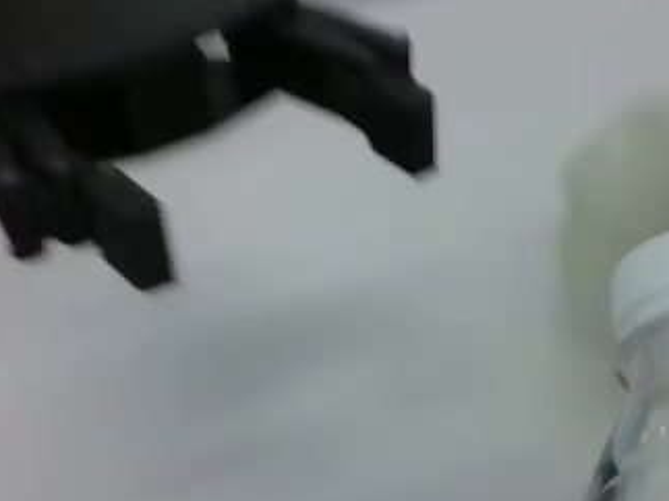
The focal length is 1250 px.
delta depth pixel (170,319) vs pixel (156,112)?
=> 10.4 in
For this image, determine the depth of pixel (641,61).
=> 31.1 in
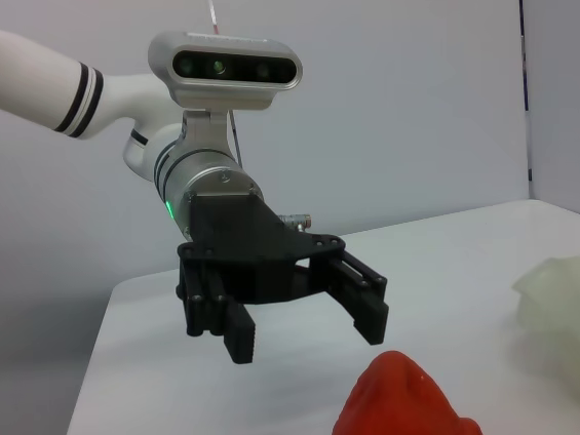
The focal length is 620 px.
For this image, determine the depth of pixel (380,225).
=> 35.1 in
